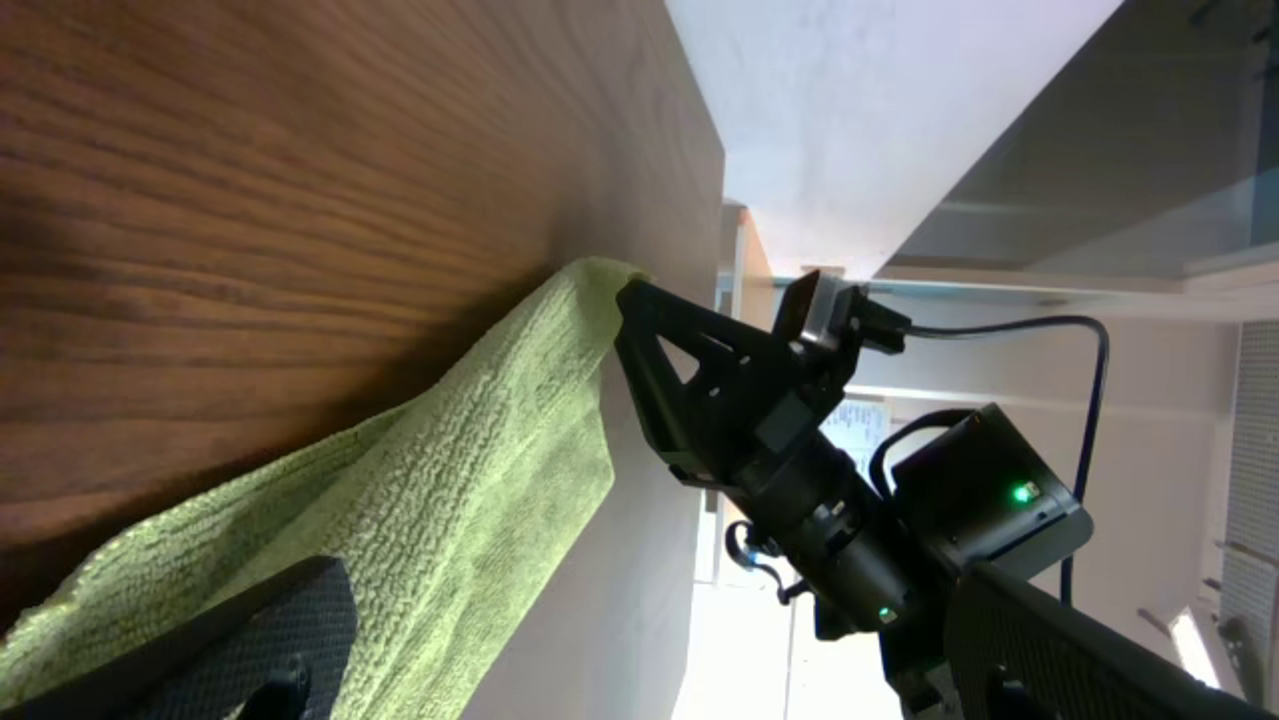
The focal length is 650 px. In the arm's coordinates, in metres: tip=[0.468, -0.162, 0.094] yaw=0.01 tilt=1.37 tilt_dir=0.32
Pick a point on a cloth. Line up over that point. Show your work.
Cloth: pixel (446, 497)
Spot straight below the gripper: (77, 522)
Error right in the picture ≈ 0.080 m
Error up in the picture ≈ -0.021 m (measured parallel to the ground, though from here the point appears above the landing spot)
Picture right, in the arm's axes = (cos(yaw), sin(yaw)) = (cos(0.01), sin(0.01)) = (1.000, 0.010)
Picture up, in the arm's axes = (-sin(yaw), cos(yaw)) = (-0.010, 1.000)
Move = error right * picture right + error up * picture up = 0.080 * (1.000, 0.010) + (-0.021) * (-0.010, 1.000) = (0.080, -0.020) m
Target = tip + move = (0.468, -0.162) + (0.080, -0.020) = (0.548, -0.182) m
Distance to move = sqrt(0.080^2 + (-0.020)^2) = 0.082 m
Already lined up (within 0.02 m)? 0.082 >= 0.02, so no
